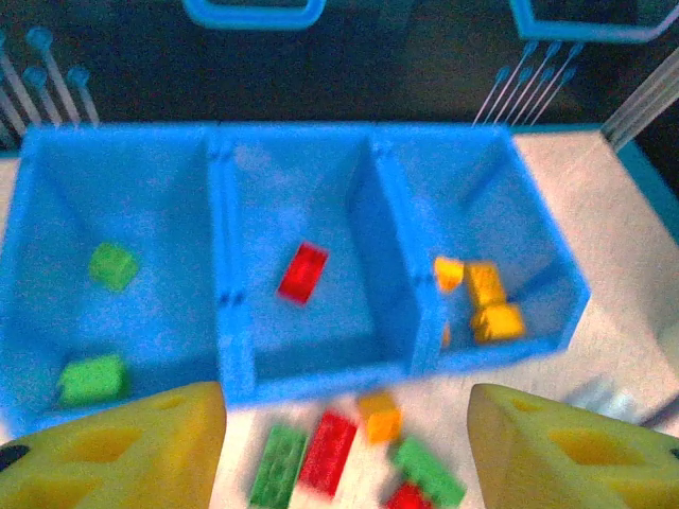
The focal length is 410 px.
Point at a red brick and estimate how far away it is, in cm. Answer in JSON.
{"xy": [302, 270], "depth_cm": 41.7}
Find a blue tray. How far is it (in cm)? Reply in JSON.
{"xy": [297, 133], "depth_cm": 39.0}
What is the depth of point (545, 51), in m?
0.528
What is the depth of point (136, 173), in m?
0.380
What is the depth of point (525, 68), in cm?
54.7
